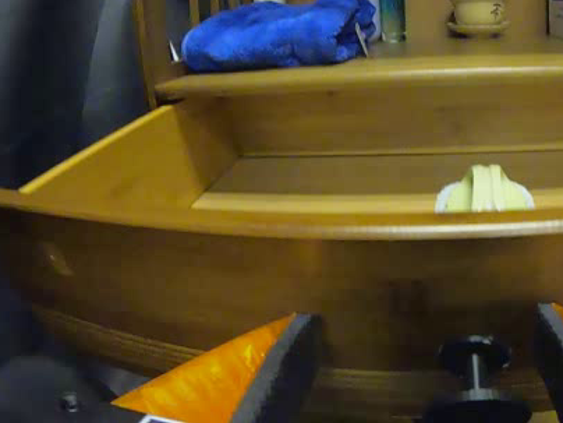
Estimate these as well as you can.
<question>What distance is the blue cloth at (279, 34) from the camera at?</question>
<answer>The camera sees the blue cloth at (279, 34) at a depth of 400 mm.</answer>
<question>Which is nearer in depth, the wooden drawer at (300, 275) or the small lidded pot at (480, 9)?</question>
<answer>Of the small lidded pot at (480, 9) and the wooden drawer at (300, 275), the one nearer the lens is the wooden drawer.</answer>
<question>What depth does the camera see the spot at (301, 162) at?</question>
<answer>From where the picture was taken, the spot at (301, 162) is about 521 mm away.</answer>
